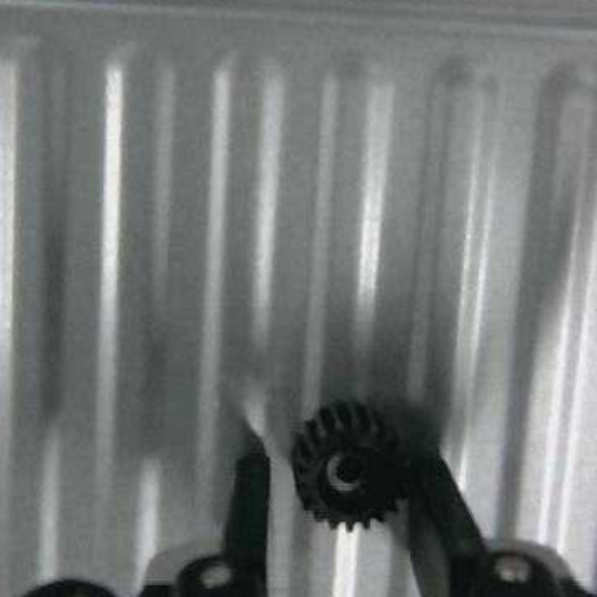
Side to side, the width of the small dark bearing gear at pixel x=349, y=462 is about 2cm.
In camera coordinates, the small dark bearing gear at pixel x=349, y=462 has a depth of 15cm.
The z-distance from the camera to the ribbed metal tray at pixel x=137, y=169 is 14cm.
